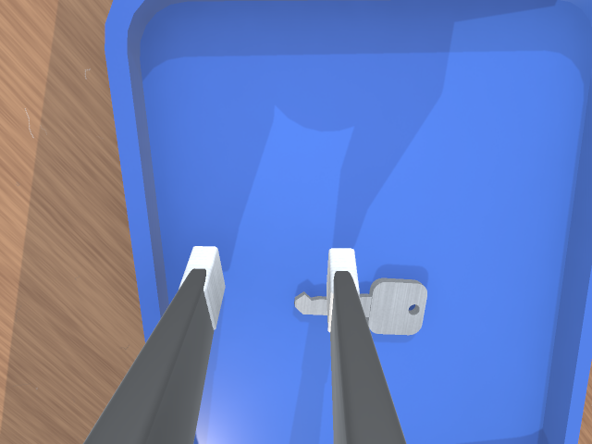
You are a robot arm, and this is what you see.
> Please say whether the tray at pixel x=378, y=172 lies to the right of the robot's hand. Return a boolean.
true
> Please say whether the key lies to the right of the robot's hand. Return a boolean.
true
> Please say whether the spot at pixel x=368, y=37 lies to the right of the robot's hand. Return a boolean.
true
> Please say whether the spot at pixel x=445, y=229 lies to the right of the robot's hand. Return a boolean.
true
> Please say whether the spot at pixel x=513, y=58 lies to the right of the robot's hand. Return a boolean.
true
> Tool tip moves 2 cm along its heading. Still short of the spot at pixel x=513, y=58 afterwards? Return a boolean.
true
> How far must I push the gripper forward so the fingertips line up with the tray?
Estimated 2.5 cm.
